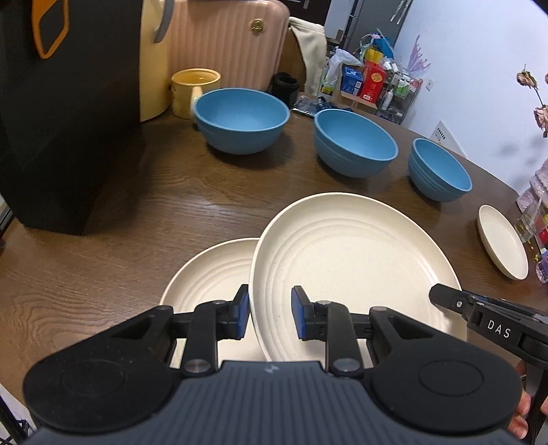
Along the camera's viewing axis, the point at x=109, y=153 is 31.2 cm out.
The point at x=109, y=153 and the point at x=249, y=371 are 38.0 cm apart.
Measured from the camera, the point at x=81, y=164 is 24.2 cm away.
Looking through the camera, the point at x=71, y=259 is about 24.1 cm away.
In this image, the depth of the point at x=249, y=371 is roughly 5.8 cm.
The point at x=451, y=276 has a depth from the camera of 19.1 cm.
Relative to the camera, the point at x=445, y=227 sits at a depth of 40.5 cm.
